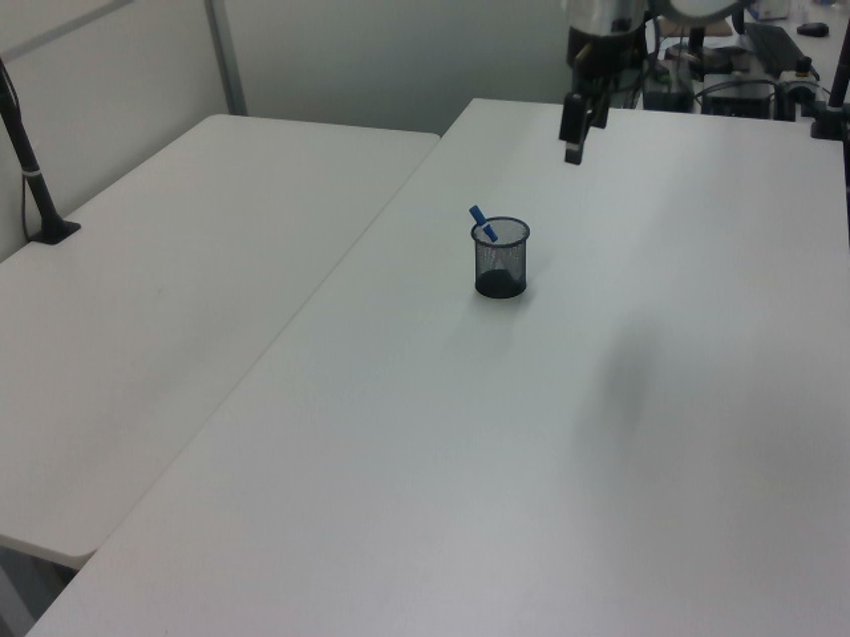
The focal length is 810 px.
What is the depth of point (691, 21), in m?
0.80
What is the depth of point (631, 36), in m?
0.93
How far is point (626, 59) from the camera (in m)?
0.94
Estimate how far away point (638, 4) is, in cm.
88.5
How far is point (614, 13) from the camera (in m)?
0.88
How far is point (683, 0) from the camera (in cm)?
77.0
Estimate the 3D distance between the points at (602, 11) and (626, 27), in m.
0.03
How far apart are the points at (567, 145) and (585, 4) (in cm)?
17.3
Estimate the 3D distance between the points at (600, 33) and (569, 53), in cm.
6.1
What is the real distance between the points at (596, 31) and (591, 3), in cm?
3.2
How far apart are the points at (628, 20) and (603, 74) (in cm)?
6.9
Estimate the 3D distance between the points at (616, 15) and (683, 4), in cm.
12.0
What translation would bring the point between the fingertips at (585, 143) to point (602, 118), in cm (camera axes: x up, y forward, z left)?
3.6, 1.3, -2.5
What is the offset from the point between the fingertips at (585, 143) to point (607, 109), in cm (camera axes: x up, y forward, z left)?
4.5, 0.1, -3.0
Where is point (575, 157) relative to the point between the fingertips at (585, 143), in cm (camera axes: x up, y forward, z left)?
-2.7, -4.7, 2.1
